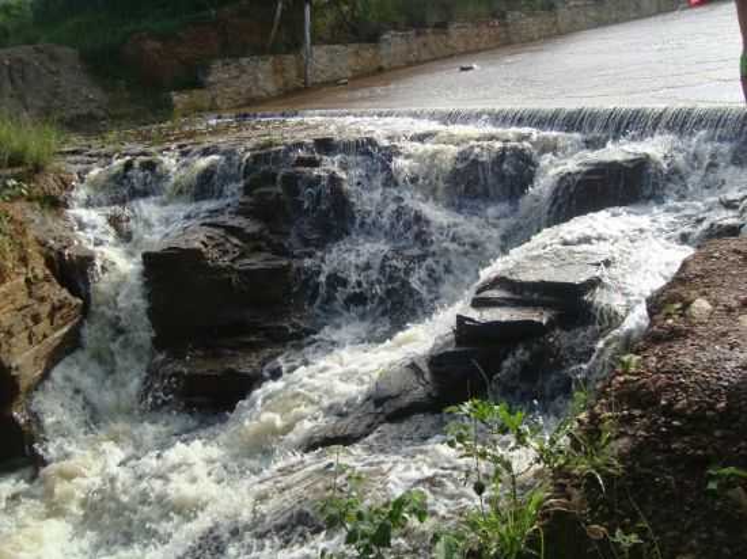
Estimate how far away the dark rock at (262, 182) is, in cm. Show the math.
Edge pixels: (242, 187), (277, 173)
Real size ≈ 38.1 cm
Size in the image = √((277 − 242)² + (187 − 173)²) = 38 px
Focal length ≈ 780 px
Depth = focal length × real size / size in the image = 780 × 38.1 / 38 = 782.1 cm
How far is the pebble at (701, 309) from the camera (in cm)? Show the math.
Edge pixels: (707, 299), (693, 319)
Real size ≈ 11.5 cm
Size in the image = √((707 − 693)² + (319 − 299)²) = 24 px
Depth = focal length × real size / size in the image = 780 × 11.5 / 24 = 373.8 cm
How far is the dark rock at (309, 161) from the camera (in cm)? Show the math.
Edge pixels: (293, 161), (322, 161)
Real size ≈ 29.0 cm
Size in the image = 322 − 293 = 29 px
Depth = focal length × real size / size in the image = 780 × 29.0 / 29 = 780.0 cm
